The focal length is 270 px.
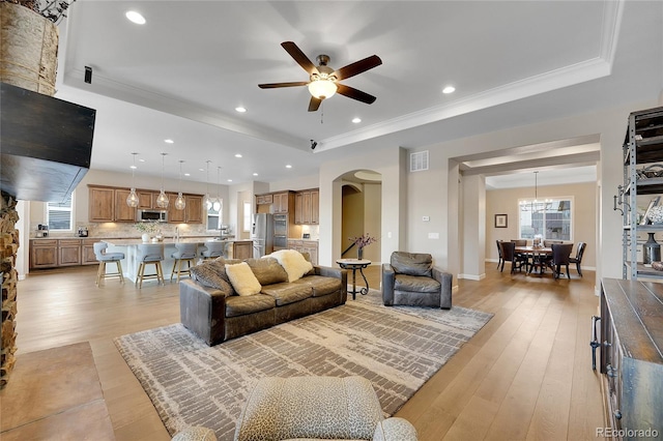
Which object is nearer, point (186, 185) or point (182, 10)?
point (182, 10)

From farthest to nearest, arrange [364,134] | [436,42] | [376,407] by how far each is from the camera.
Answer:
1. [364,134]
2. [436,42]
3. [376,407]

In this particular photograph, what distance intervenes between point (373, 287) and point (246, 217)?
23.6ft

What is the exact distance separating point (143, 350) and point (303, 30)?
3575 millimetres

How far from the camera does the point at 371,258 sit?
30.2 ft

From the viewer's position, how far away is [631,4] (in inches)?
82.4

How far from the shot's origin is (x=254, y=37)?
2.70m

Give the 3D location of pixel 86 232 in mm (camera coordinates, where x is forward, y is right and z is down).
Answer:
(8188, -7301, 355)

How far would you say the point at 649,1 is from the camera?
2.05 metres

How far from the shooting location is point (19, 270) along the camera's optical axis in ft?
20.0

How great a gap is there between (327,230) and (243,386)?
4.91 meters

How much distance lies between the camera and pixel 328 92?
2.85m

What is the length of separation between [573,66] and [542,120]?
122 centimetres

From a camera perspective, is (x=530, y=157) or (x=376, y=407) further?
(x=530, y=157)

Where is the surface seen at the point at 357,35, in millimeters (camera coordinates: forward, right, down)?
(2670, 257, -1797)

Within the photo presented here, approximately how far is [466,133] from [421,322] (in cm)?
335

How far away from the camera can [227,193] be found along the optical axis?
11477 mm

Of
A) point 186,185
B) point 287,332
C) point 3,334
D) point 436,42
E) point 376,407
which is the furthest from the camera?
point 186,185

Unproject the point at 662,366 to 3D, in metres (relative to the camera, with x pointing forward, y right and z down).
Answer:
(0.85, 1.03, 0.46)

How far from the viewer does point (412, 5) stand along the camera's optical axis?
2301 mm

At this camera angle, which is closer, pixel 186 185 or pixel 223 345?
pixel 223 345

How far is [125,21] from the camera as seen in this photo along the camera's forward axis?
249 cm

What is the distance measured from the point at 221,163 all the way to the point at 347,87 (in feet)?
18.0
